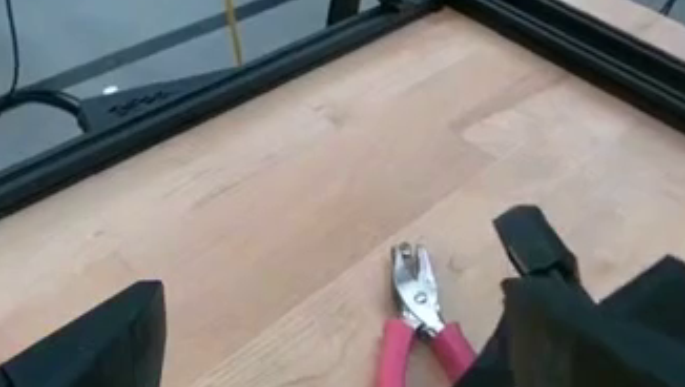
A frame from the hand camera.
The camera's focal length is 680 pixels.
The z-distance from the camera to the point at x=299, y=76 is 54.4 centimeters.
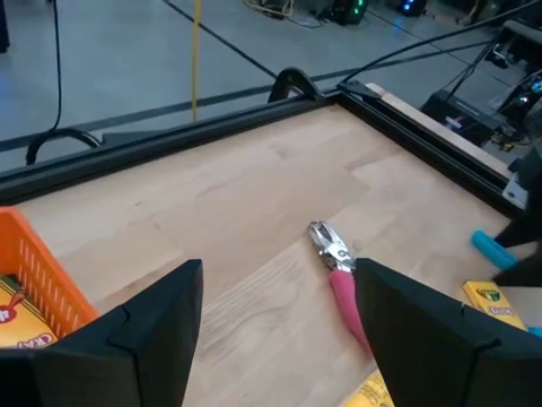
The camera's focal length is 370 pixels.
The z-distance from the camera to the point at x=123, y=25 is 267.1 centimeters.
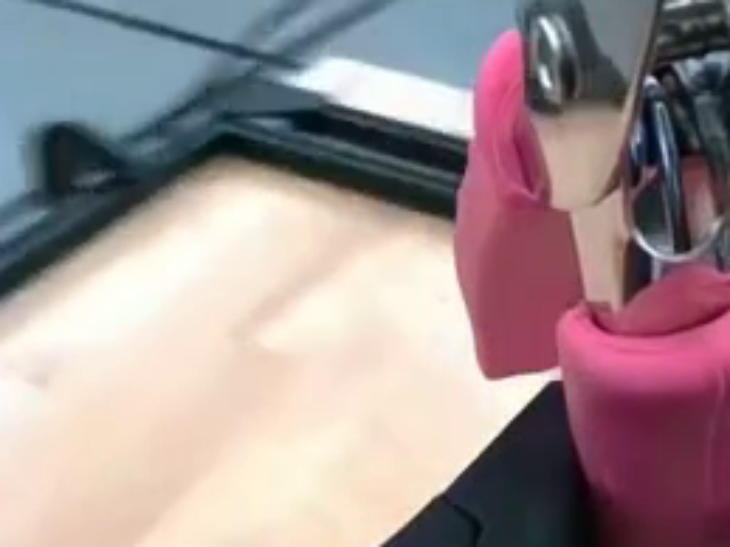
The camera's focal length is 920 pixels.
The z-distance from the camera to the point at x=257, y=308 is 50.8 centimeters.
